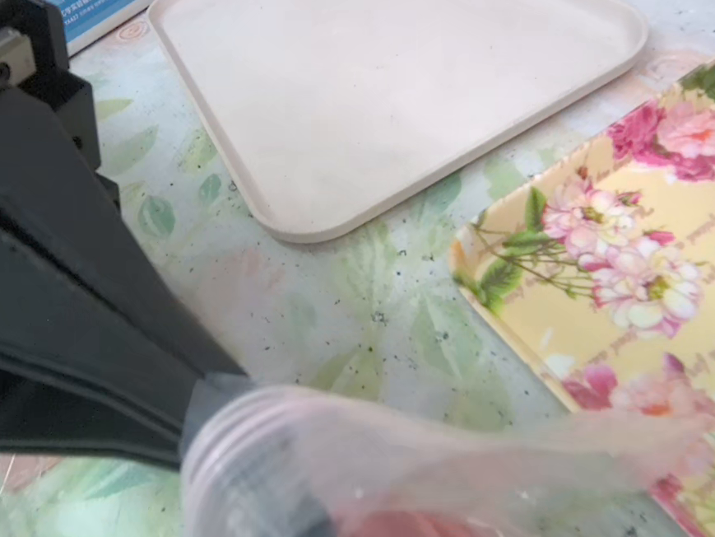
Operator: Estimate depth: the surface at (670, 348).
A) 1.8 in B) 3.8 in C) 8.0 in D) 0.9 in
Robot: C)
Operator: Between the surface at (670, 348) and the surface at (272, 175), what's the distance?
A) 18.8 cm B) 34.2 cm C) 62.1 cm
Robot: A)
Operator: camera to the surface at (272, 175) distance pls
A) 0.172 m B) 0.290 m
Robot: B)
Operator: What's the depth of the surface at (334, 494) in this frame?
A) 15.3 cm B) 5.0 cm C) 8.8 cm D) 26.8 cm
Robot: C)
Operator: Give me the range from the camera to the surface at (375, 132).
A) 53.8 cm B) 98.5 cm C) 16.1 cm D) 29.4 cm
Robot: D)
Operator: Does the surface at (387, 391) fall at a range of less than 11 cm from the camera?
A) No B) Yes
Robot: A)
